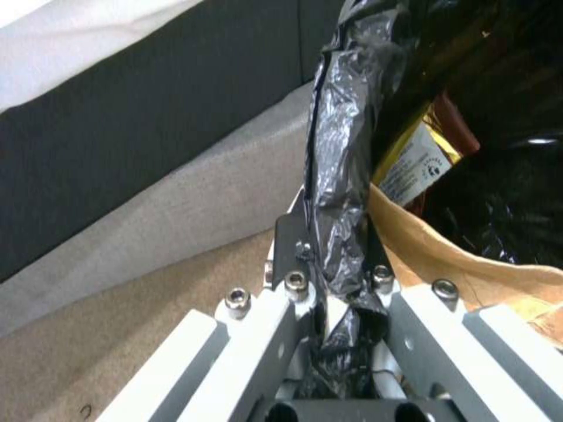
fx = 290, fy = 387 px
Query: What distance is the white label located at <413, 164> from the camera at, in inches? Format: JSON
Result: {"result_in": 7.6}
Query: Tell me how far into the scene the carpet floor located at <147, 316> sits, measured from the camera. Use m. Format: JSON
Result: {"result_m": 0.462}
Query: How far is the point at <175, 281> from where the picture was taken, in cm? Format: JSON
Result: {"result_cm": 48.4}
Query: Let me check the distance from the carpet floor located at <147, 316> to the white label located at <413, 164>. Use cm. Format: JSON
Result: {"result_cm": 43.5}
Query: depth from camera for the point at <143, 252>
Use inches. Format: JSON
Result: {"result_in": 16.7}
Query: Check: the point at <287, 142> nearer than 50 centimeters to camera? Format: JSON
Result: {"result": true}
